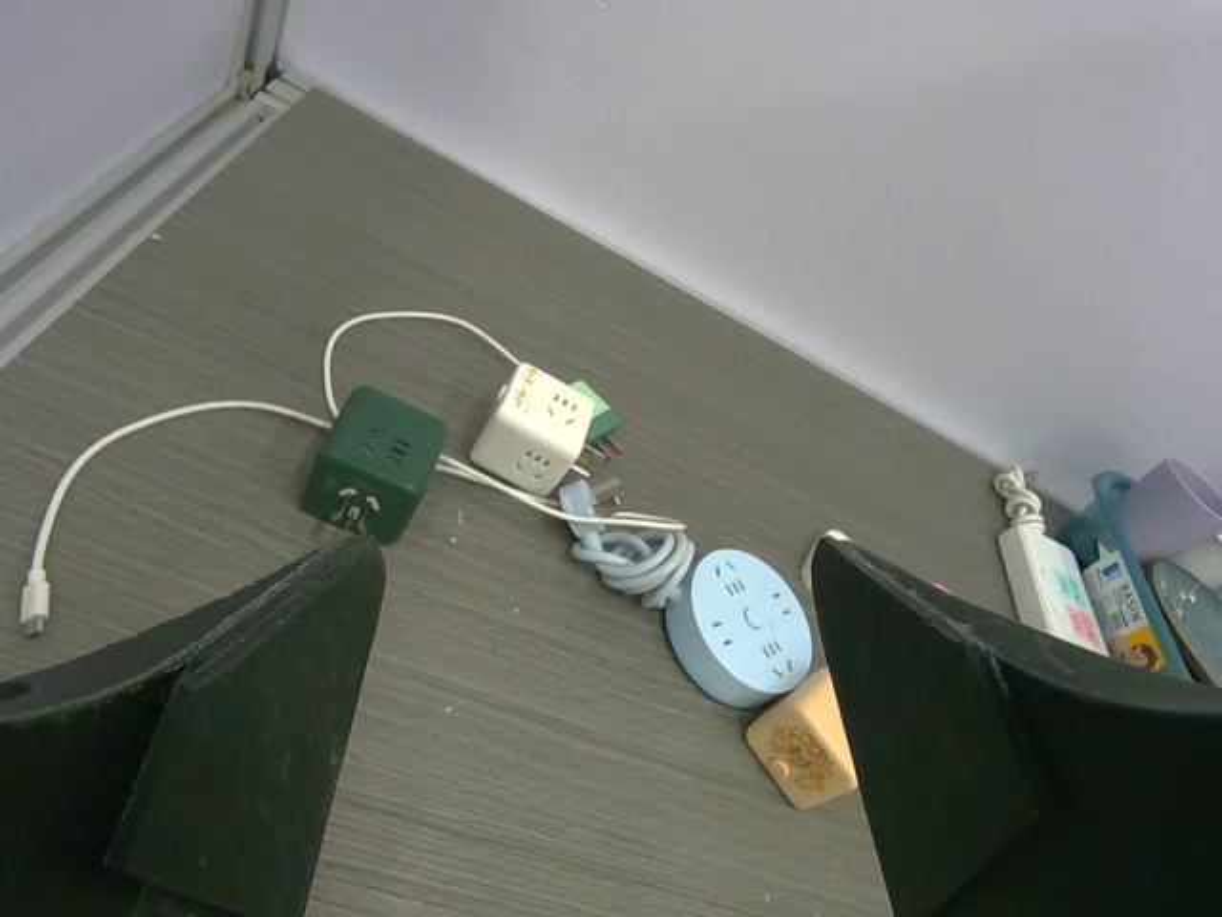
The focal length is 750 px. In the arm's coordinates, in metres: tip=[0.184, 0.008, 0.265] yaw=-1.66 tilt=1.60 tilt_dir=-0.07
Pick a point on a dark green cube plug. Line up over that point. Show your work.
Dark green cube plug: pixel (375, 459)
Spot straight below the gripper: (317, 856)
Offset right in the picture: about -0.025 m (measured in the arm's xy plane; from this camera angle, the point appears right of the landing spot)
Offset up in the picture: about 0.169 m
Picture right, in the arm's axes = (cos(yaw), sin(yaw)) = (cos(-1.66), sin(-1.66)) = (-0.089, -0.996)
Picture up, in the arm's axes = (-sin(yaw), cos(yaw)) = (0.996, -0.089)
Move = offset right * picture right + offset up * picture up = -0.025 * (-0.089, -0.996) + 0.169 * (0.996, -0.089) = (0.171, 0.010) m
New position = tip + move = (0.184, 0.008) + (0.171, 0.010) = (0.355, 0.018) m
Length of the move = sqrt(0.171^2 + 0.010^2) = 0.171 m
Lined up before the move (within 0.02 m)? 0.171 >= 0.02, so no
